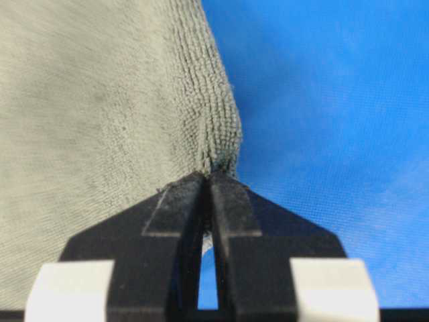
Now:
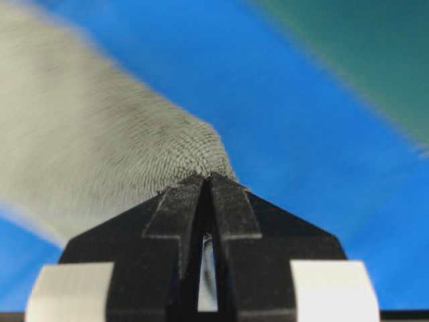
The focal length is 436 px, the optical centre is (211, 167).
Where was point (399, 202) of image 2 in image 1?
out of view
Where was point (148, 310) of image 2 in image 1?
on the gripper
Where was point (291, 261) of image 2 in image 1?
on the gripper
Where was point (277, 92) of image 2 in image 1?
out of view
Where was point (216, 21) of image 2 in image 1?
out of view
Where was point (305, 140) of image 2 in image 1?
out of view
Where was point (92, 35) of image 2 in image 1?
out of view
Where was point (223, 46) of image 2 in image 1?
out of view
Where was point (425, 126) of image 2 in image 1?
out of view
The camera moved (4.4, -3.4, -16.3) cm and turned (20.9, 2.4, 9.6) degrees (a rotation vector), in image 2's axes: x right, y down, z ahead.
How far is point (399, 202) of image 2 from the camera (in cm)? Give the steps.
Same point in image 1: out of view, so can't triangulate
Depth by eye: about 38.5 cm
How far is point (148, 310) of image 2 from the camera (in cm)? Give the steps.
Same point in image 1: it moves with the camera, so can't triangulate
Depth by eye: about 7.5 cm
